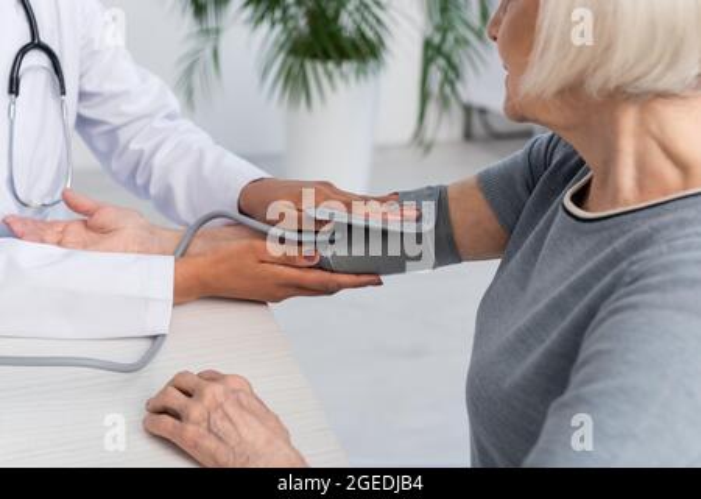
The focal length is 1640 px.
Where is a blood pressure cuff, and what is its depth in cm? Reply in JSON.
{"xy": [398, 240], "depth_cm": 172.9}
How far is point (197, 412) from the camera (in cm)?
141.9
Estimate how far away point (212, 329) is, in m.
1.601
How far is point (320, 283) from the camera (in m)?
1.719
